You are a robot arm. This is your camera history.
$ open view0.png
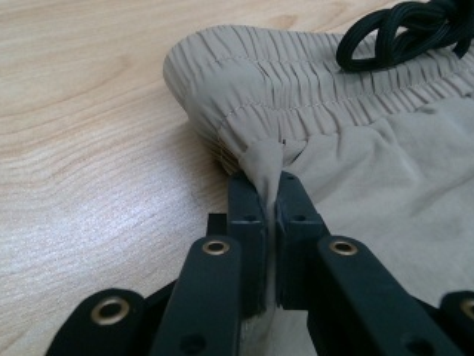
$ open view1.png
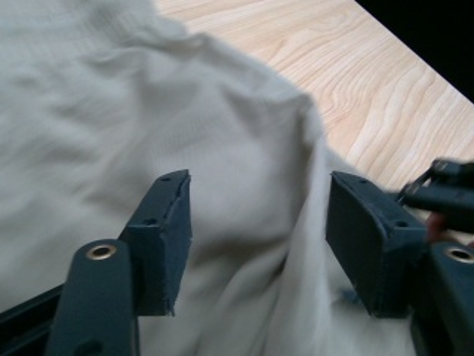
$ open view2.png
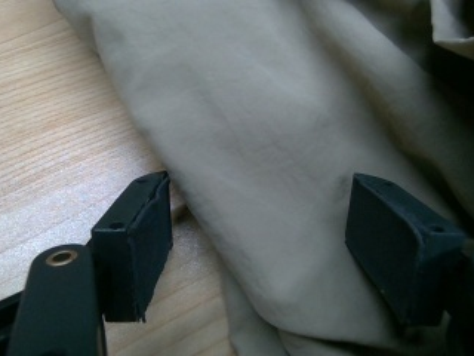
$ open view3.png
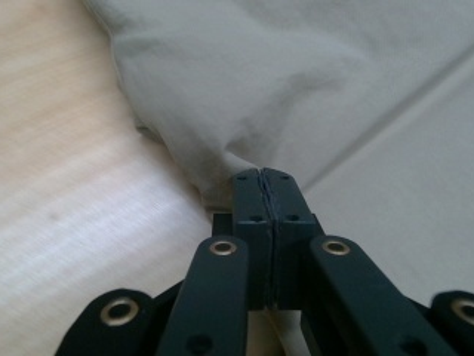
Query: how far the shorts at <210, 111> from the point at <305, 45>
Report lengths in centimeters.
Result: 7.0
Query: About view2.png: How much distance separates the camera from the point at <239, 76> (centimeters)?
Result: 10.2
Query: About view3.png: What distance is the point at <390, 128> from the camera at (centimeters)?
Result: 13.5
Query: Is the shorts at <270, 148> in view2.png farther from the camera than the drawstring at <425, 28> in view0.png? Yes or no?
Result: no
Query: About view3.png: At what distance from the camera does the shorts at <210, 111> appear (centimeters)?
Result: 10.7
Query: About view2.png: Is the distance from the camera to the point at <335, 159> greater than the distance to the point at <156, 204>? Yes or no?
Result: yes
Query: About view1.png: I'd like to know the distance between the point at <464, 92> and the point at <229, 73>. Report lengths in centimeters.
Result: 37.0
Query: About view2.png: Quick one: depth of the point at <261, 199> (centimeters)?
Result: 9.3
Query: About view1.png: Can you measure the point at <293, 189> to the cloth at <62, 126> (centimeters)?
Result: 15.3
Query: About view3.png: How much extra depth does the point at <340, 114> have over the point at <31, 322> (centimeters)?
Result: 2.9
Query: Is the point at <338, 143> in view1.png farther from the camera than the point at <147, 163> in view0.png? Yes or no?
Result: yes
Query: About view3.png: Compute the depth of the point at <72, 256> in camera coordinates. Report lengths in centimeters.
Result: 11.1
